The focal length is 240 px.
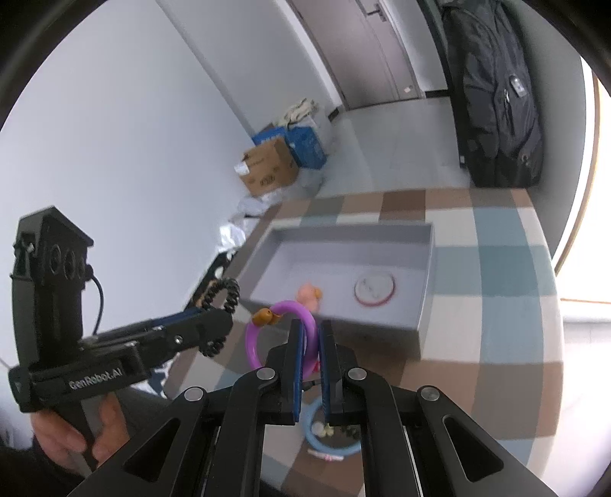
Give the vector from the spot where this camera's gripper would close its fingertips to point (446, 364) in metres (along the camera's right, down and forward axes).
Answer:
(0.108, 0.043, 0.026)

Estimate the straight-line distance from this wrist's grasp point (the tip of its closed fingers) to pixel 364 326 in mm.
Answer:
42

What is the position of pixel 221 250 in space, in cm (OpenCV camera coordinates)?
(-46.5, -8.1, 115.7)

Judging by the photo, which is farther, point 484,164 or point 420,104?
point 420,104

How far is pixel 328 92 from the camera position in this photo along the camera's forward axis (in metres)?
1.990

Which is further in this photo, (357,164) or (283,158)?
(357,164)

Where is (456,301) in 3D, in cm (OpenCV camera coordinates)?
(13.3, 3.2, 18.5)

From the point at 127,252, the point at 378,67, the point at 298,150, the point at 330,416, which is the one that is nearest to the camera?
the point at 330,416

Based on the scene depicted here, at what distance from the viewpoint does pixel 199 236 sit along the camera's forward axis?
106.1cm

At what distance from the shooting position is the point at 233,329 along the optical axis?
28.2 centimetres

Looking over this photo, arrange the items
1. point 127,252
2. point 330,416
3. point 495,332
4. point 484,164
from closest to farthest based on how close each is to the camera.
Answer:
point 330,416 < point 495,332 < point 484,164 < point 127,252

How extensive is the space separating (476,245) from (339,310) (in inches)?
6.51

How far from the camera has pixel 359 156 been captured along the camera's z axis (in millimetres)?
1335

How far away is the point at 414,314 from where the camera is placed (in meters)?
0.196

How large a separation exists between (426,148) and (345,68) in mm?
1473

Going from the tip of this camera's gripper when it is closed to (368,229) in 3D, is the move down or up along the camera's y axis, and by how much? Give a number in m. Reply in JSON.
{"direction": "up", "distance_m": 0.070}

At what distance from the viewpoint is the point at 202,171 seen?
102.0cm

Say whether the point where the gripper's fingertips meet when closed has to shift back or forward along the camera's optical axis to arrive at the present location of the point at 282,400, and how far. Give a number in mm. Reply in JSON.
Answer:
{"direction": "back", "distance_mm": 61}

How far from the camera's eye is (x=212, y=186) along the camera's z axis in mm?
1083

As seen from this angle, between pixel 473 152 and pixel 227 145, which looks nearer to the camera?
pixel 473 152

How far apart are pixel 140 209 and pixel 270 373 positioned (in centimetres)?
105.3

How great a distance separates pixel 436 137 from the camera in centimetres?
114.2

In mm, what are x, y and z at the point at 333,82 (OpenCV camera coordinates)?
(230, -1897, 1889)

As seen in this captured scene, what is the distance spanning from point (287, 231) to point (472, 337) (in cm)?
22.1

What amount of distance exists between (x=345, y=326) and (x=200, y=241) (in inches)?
42.45

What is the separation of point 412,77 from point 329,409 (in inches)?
100.07

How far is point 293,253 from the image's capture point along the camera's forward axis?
0.298 meters
